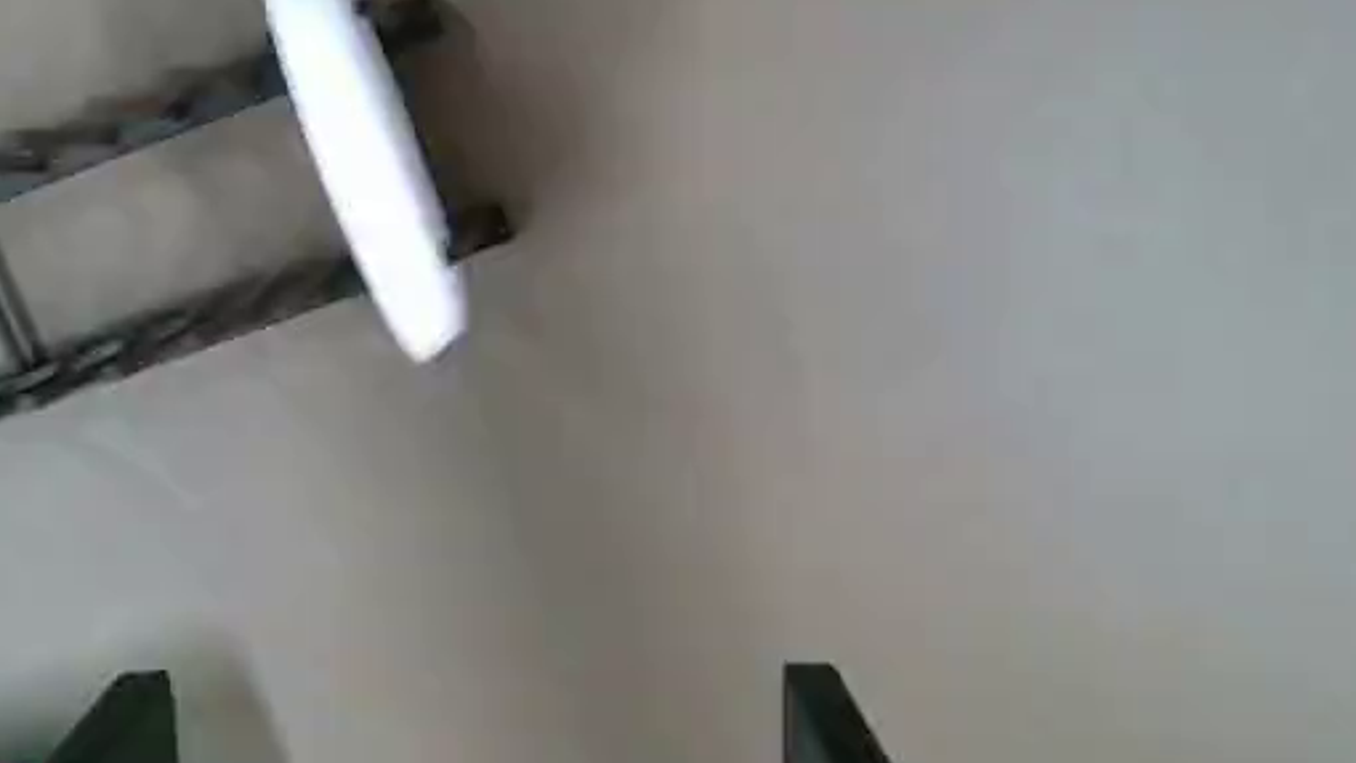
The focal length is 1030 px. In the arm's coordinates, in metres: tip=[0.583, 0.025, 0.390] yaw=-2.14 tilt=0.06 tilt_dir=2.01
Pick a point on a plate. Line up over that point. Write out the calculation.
Plate: pixel (362, 142)
Going straight down, the gripper lands at: (555, 296)
Offset right in the image: about -0.059 m
Offset up in the image: about 0.080 m
Image right, in the arm's axes = (cos(yaw), sin(yaw)) = (cos(-2.14), sin(-2.14)) = (-0.539, -0.842)
Image up, in the arm's axes = (-sin(yaw), cos(yaw)) = (0.842, -0.539)
Move = offset right * image right + offset up * image up = -0.059 * (-0.539, -0.842) + 0.080 * (0.842, -0.539) = (0.099, 0.007) m
Goal = tip + move = (0.583, 0.025) + (0.099, 0.007) = (0.682, 0.032) m
Distance to move = sqrt(0.099^2 + 0.007^2) = 0.099 m
Lined up before moving (within 0.02 m)? 0.099 >= 0.02, so no
